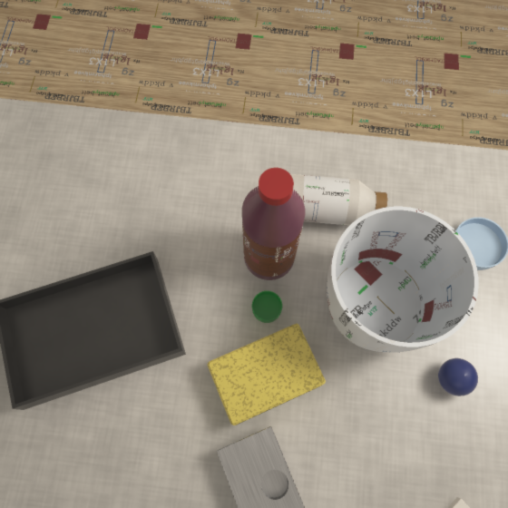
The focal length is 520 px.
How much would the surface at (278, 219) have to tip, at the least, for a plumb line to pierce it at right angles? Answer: 66 deg.
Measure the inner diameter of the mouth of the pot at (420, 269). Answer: 13.0 centimetres.
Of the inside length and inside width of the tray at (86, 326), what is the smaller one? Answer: 11.2 centimetres.
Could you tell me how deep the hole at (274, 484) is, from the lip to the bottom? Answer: 1.9 centimetres.
